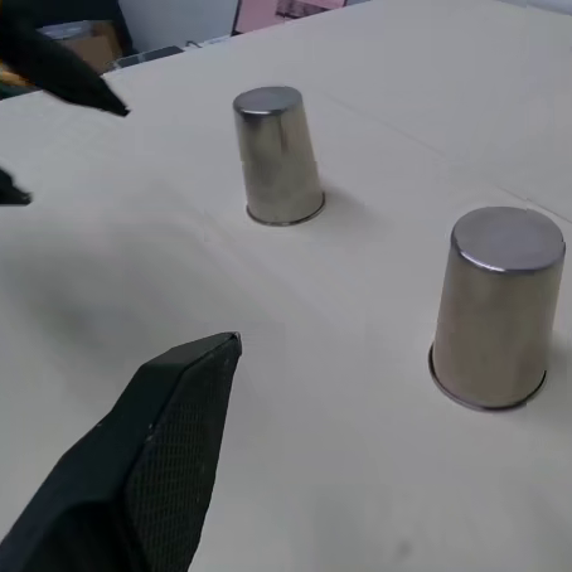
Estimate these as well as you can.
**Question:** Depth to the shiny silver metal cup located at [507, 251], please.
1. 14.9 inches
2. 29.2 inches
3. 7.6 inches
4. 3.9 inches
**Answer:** 3. 7.6 inches

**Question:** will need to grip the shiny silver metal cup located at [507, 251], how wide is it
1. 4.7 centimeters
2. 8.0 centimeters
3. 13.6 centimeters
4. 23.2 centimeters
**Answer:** 1. 4.7 centimeters

